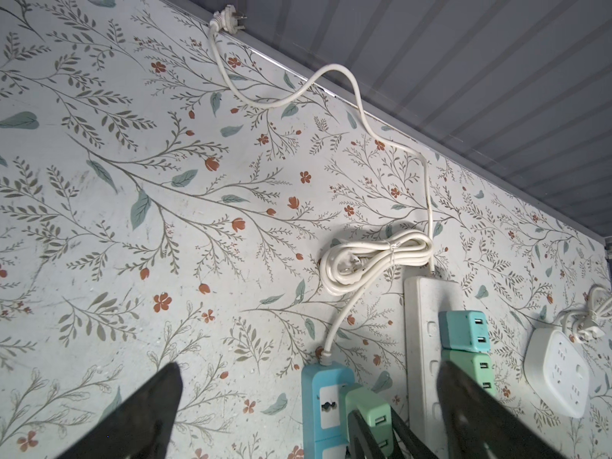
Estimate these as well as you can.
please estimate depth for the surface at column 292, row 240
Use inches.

12.5 inches

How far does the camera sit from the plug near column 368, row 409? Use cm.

21.4 centimeters

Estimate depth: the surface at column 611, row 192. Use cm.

49.8 centimeters

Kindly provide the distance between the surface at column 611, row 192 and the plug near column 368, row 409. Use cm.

65.2 centimeters

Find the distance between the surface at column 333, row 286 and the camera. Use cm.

30.2 centimeters

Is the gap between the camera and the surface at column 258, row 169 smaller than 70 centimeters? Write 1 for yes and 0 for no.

1

